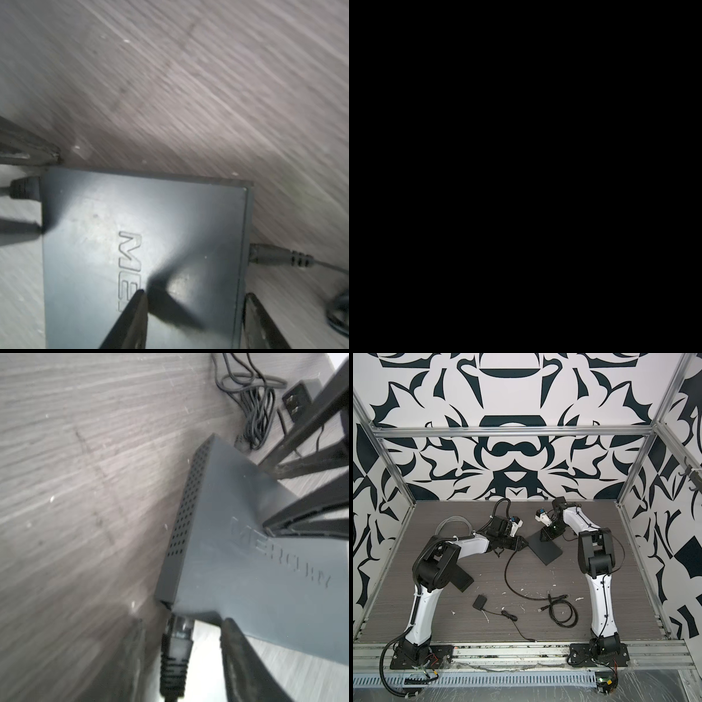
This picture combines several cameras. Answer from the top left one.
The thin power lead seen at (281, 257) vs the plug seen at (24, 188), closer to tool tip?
The thin power lead.
